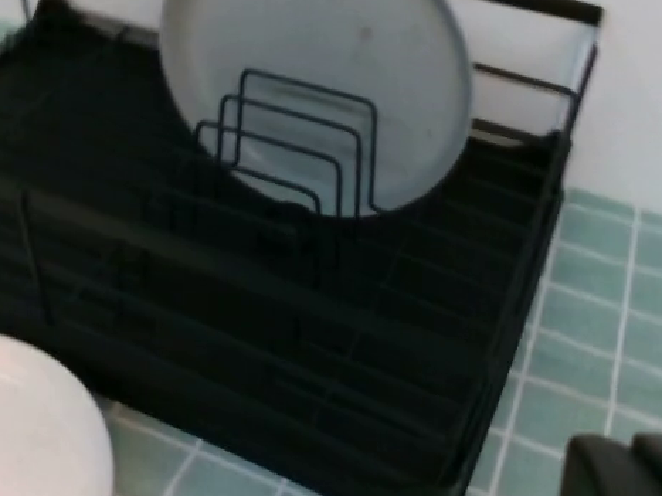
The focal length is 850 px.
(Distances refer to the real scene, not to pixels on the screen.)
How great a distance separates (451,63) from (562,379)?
18.6cm

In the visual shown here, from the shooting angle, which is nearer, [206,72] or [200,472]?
[200,472]

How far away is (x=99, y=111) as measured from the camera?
1.917 feet

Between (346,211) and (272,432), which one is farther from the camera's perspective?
(346,211)

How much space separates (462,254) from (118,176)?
0.221m

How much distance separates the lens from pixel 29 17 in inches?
26.30

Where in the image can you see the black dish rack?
[187, 278]

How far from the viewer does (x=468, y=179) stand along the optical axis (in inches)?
22.21

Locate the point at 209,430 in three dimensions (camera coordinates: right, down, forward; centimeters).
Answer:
(-5.7, 8.6, 40.1)

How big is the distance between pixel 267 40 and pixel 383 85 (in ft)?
0.256

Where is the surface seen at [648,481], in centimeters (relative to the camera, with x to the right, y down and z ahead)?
(3.5, 2.6, 9.9)

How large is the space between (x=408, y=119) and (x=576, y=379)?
0.177m

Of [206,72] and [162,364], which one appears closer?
[162,364]

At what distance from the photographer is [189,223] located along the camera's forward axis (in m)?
0.518

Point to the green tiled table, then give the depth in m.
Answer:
(627, 305), 0.499 m

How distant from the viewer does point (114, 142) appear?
56.3 cm

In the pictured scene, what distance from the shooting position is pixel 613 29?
0.527m

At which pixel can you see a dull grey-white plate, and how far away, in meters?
[316, 50], 0.520 meters

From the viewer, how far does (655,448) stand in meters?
0.109

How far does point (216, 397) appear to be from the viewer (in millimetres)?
401
